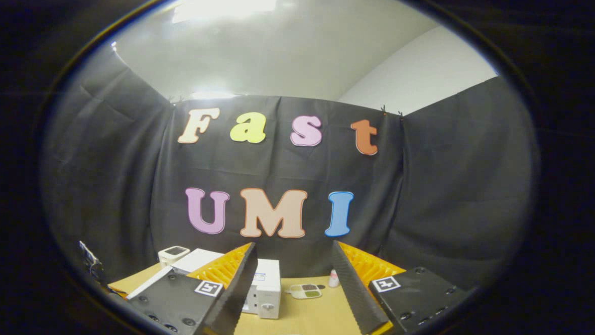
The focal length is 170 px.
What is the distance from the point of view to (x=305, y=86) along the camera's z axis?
2116 millimetres

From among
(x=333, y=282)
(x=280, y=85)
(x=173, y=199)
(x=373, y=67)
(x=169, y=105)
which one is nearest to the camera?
(x=333, y=282)

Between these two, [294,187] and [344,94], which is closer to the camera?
[294,187]

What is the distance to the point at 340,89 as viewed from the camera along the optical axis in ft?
6.986

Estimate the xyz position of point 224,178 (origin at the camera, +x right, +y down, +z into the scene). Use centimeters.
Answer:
(-41.4, 6.6, 84.4)

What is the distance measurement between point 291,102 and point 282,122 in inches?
7.70

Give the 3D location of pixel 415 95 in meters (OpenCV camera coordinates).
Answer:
(1.015, -0.718, 0.969)

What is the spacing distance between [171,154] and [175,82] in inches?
69.84

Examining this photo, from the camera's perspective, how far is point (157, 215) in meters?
0.689

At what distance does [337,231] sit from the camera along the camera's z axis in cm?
87.2

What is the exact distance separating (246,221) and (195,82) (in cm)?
230.5

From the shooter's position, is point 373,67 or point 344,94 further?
point 344,94

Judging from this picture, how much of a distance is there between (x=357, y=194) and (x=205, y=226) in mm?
930

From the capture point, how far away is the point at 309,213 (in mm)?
869

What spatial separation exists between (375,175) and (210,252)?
3.566ft

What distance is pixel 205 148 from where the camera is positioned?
871mm

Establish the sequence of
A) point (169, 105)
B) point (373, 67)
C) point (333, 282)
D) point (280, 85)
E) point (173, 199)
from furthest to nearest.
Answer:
point (280, 85), point (373, 67), point (169, 105), point (173, 199), point (333, 282)

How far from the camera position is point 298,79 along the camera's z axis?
1.975 metres

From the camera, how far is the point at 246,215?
81.4 centimetres

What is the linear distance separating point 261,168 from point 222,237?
1.662ft

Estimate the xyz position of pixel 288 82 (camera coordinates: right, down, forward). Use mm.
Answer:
(-114, -1396, 2036)

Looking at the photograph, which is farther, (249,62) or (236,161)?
(249,62)

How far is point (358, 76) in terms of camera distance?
1784 millimetres
